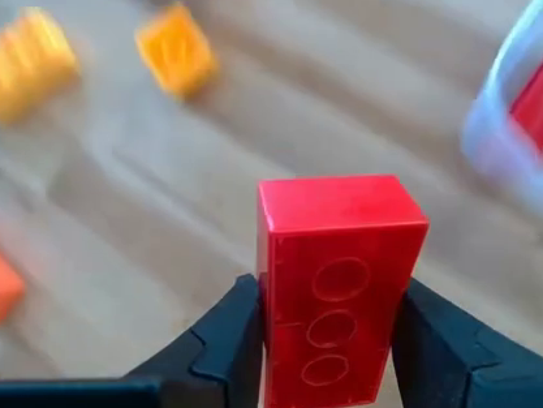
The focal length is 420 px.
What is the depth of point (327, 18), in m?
0.239
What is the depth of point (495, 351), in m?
0.067
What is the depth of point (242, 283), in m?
0.100
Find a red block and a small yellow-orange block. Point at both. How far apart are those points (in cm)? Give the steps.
Red block: at (343, 227), depth ≈ 7.8 cm
Small yellow-orange block: at (21, 65), depth ≈ 24.4 cm
Offset in the image plane ≈ 18.8 cm
Depth offset = 24.4 - 7.8 = 16.6 cm
Total distance = √(offset in the image plane² + depth offset²) = √(18.8² + 16.6²) = 25.1 cm
